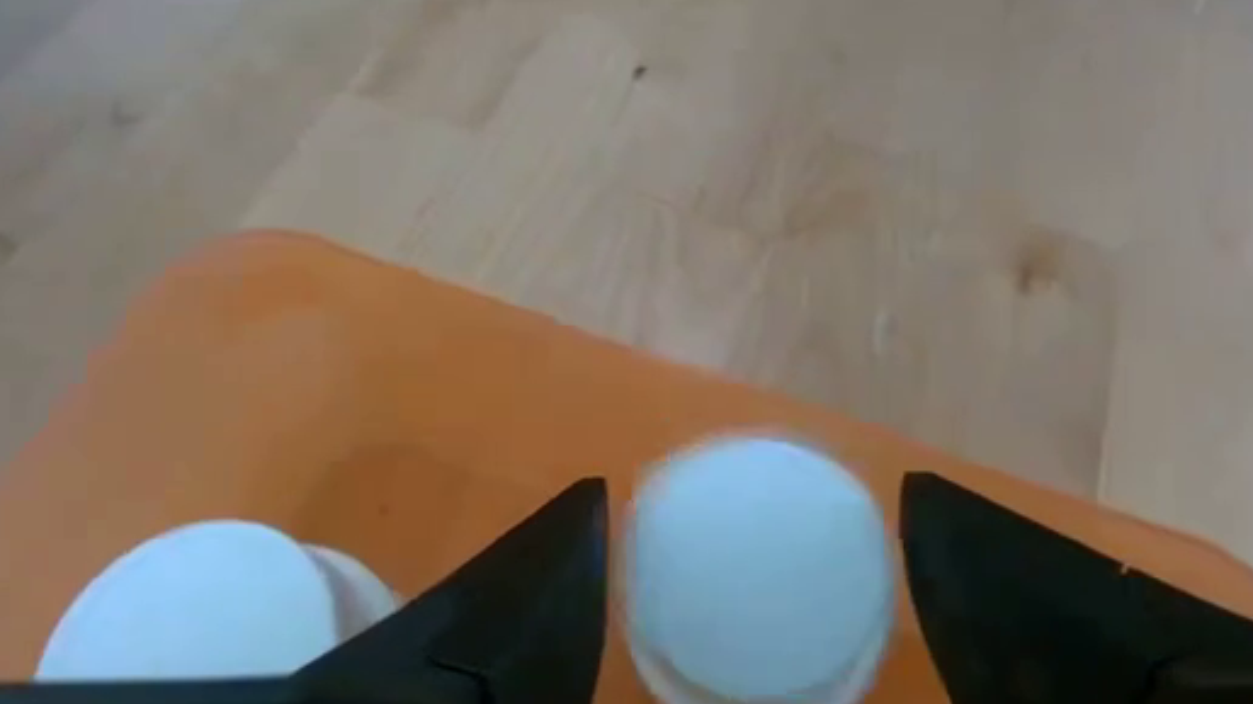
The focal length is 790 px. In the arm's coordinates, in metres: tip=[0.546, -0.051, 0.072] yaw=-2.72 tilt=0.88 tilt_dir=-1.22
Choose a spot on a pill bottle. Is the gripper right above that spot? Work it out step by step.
Pill bottle: pixel (761, 578)
Spot straight below the gripper: (749, 500)
Error right in the picture ≈ -0.002 m
Error up in the picture ≈ -0.015 m
Picture right, in the arm's axes = (cos(yaw), sin(yaw)) = (cos(-2.72), sin(-2.72)) = (-0.912, -0.409)
Picture up, in the arm's axes = (-sin(yaw), cos(yaw)) = (0.409, -0.912)
Move = error right * picture right + error up * picture up = -0.002 * (-0.912, -0.409) + (-0.015) * (0.409, -0.912) = (-0.004, 0.014) m
Goal = tip + move = (0.546, -0.051) + (-0.004, 0.014) = (0.542, -0.037) m
Distance to move = sqrt((-0.004)^2 + 0.014^2) = 0.015 m
Lined up (within 0.02 m)? 0.015 < 0.02, so yes
